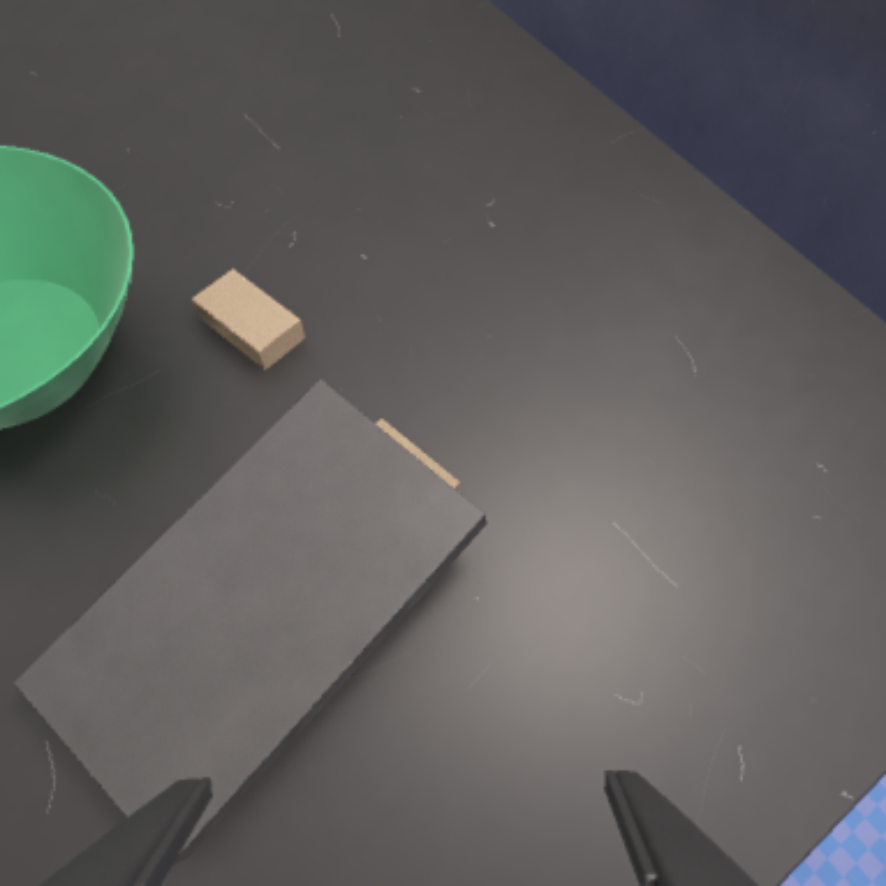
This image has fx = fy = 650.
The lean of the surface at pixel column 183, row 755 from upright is 80 degrees.
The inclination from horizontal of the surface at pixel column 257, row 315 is 0 degrees.
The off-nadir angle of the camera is 31 degrees.
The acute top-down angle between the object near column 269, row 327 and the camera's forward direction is 51 degrees.
